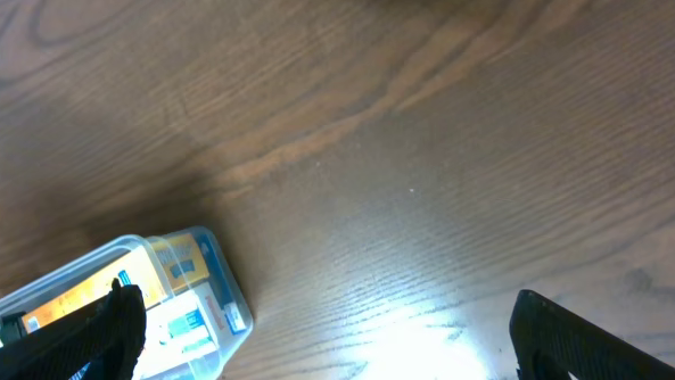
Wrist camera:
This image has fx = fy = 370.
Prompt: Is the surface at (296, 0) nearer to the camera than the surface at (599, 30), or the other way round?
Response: The surface at (599, 30) is closer.

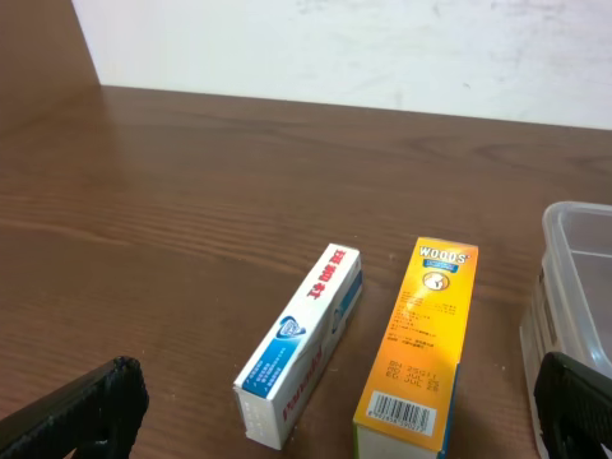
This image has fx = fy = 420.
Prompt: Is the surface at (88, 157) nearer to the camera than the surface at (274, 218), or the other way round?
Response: The surface at (274, 218) is closer.

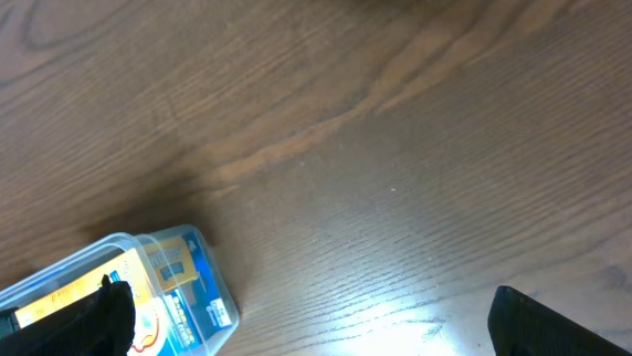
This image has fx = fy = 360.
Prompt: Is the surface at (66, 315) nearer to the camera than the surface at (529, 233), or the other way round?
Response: The surface at (66, 315) is closer.

